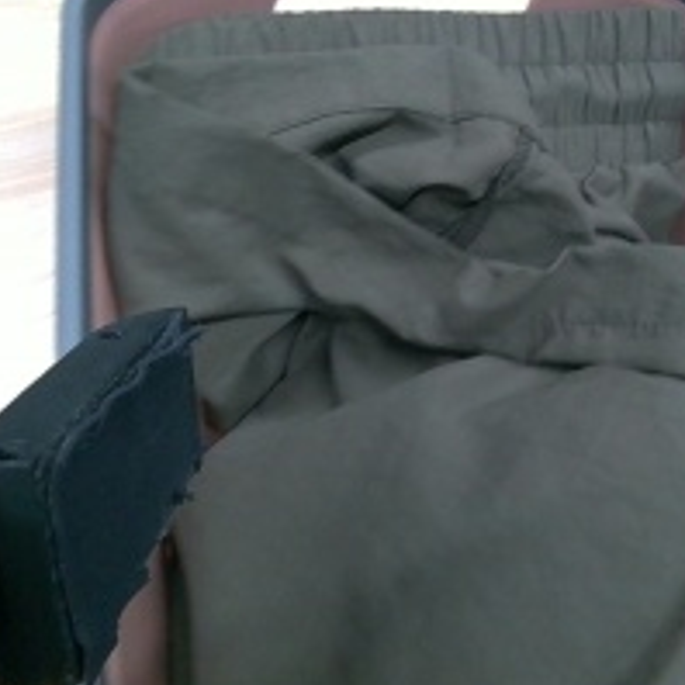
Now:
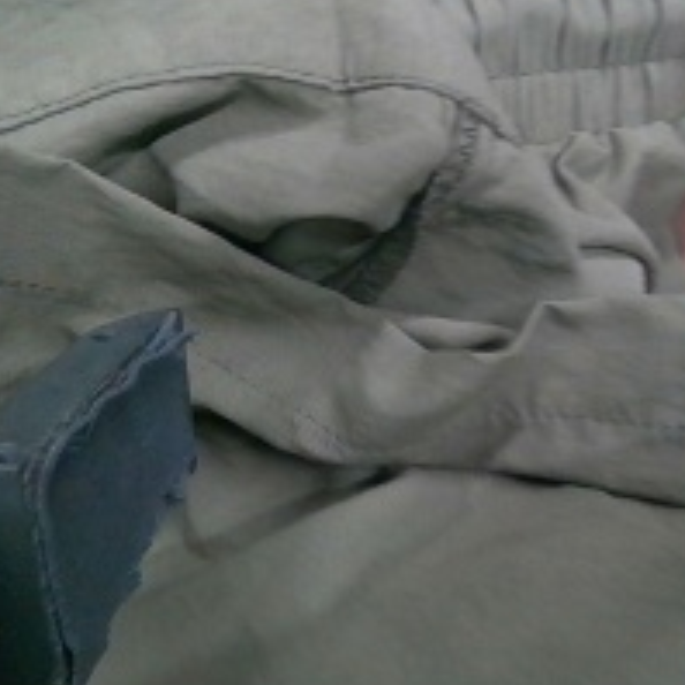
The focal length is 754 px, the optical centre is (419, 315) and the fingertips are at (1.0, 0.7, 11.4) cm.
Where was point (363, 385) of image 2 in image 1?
[457, 298]
